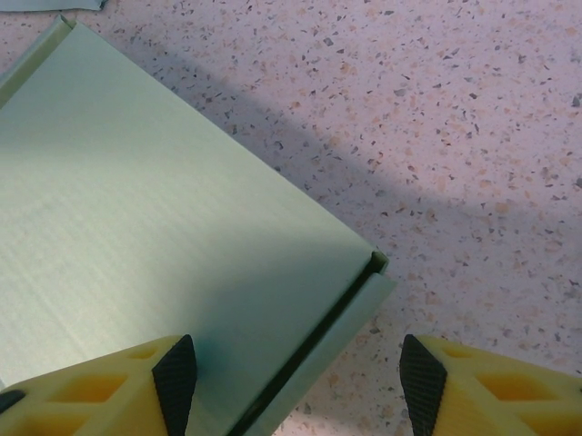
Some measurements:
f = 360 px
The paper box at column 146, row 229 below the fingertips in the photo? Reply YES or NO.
NO
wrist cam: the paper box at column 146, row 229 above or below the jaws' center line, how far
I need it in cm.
up by 2.3 cm
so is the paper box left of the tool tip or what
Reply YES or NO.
YES
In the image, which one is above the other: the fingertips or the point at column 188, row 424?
the fingertips
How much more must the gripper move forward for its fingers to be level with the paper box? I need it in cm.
roughly 2.5 cm
